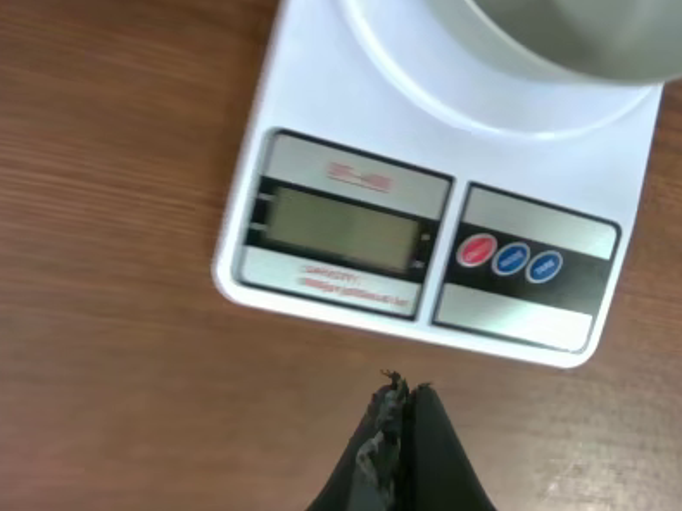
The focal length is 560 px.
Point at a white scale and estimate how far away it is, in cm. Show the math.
Location: (434, 201)
Edges: (259, 89), (642, 182)
Apparent size = √((642 - 259)² + (182 - 89)²) = 394 px
Actual size ≈ 15.2 cm
Distance from the camera = focal length × actual size / apparent size = 560 × 15.2 / 394 = 21.6 cm
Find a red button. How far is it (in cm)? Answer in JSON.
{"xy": [479, 246], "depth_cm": 21.3}
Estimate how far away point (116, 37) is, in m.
0.198
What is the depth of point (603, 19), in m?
0.199
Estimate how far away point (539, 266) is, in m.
0.220
